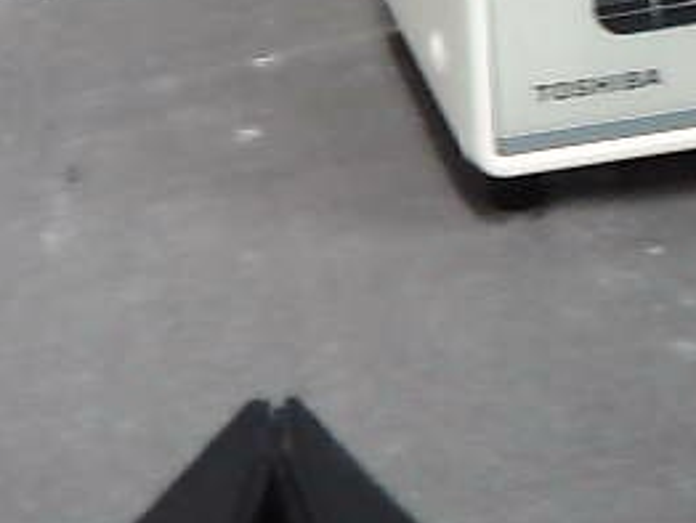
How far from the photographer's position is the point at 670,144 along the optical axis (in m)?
0.41

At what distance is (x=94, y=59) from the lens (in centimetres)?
60.5

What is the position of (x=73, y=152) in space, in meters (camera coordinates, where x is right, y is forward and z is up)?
(-0.120, 0.517, 0.047)

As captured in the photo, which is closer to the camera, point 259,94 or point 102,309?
point 102,309

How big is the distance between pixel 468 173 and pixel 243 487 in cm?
36.9

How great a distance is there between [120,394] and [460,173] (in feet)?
0.55

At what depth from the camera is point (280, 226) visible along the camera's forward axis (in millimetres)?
446

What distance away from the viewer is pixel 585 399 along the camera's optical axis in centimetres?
35.0

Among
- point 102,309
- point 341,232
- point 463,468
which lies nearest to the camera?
point 463,468

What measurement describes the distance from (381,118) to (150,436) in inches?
8.41

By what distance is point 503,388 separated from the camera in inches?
14.03

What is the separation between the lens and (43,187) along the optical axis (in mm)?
490

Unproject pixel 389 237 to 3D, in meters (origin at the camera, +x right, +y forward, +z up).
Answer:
(0.015, 0.434, 0.009)

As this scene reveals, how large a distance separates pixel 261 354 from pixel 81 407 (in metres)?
0.06

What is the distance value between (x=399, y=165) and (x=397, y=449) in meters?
0.17

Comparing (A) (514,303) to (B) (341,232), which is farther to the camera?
(B) (341,232)

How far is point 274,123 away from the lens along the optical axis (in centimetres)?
52.2

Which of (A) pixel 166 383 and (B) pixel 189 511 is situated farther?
(A) pixel 166 383

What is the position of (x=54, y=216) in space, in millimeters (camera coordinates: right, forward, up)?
(-116, 469, 18)

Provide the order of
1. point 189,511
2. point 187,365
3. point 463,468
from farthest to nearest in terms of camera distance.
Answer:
point 187,365
point 463,468
point 189,511

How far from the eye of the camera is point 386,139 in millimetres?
499

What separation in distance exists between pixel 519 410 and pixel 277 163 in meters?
0.18

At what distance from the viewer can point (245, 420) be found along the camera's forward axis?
12.8cm
